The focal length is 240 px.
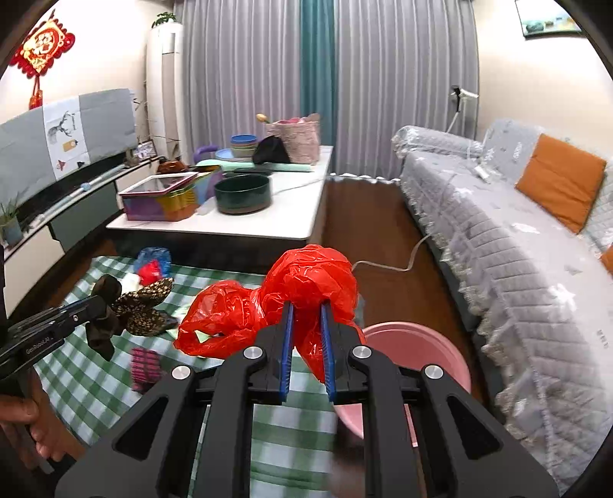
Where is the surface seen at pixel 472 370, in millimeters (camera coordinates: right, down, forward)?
(532, 381, 540)

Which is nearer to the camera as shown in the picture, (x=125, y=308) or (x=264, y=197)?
(x=125, y=308)

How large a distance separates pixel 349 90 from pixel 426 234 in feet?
4.929

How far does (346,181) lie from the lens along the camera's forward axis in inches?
81.58

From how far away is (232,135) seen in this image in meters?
2.056

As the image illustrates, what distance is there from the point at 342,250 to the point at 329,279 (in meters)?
1.020

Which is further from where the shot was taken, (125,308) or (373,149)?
(373,149)

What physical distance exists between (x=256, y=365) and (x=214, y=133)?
98.75 inches

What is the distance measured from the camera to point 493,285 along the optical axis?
0.489 meters

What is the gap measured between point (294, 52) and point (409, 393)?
2346mm

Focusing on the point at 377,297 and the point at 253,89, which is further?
the point at 253,89

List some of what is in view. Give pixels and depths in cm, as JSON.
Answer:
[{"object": "bin", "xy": [422, 345], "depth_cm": 40.5}, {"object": "cloth", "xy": [142, 303], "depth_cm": 19.1}, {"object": "low white table", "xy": [238, 226], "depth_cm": 46.6}, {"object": "pink wrapper", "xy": [145, 366], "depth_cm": 27.2}]

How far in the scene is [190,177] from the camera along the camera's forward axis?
52.1cm

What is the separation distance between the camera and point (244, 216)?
50.4 centimetres

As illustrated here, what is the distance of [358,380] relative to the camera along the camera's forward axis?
68 millimetres

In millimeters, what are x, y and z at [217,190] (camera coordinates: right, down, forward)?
(-200, -137, 494)

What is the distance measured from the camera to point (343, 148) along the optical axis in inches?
80.41

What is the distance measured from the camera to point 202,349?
0.474ft
